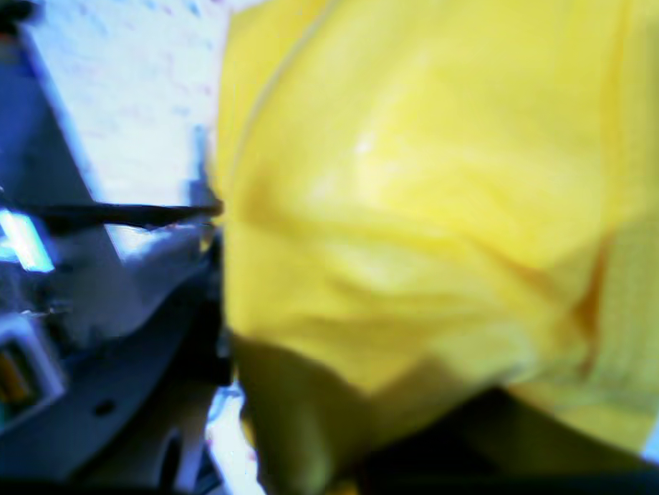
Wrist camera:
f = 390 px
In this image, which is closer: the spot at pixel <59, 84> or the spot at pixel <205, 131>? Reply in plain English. Between the spot at pixel <59, 84> and the spot at pixel <205, 131>, the one more in the foreground is the spot at pixel <205, 131>.
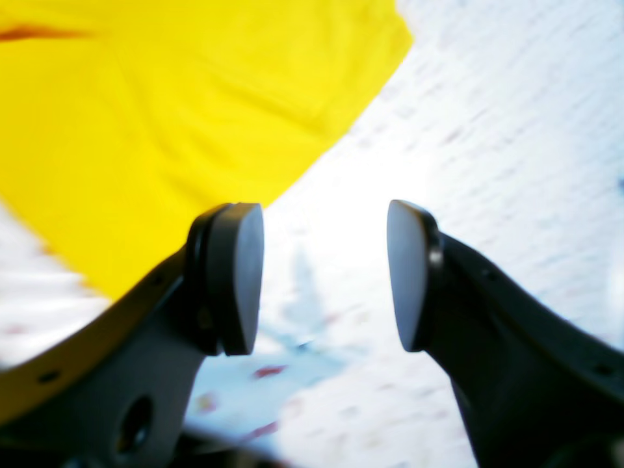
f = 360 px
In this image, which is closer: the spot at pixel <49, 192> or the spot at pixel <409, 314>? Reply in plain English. Between the spot at pixel <49, 192> and the spot at pixel <409, 314>, the one more in the foreground is the spot at pixel <409, 314>.
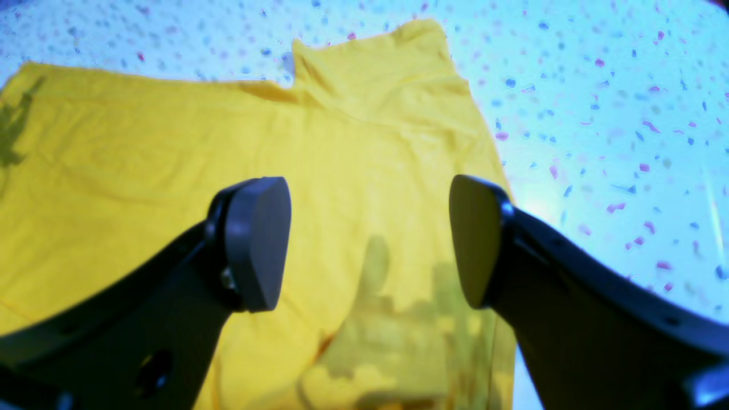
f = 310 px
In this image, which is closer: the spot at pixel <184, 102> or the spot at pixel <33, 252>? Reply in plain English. Between the spot at pixel <184, 102> and the spot at pixel <33, 252>, the one more in the foreground is the spot at pixel <33, 252>.
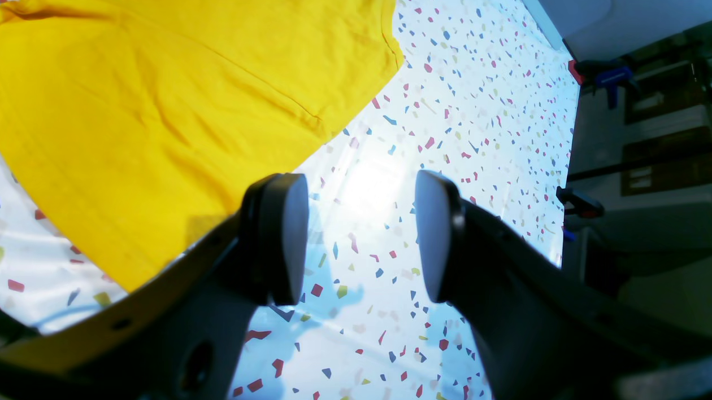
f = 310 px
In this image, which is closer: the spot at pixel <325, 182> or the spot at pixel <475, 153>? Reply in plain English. Between the spot at pixel <325, 182> and the spot at pixel <475, 153>, the one more in the foreground is the spot at pixel <325, 182>.
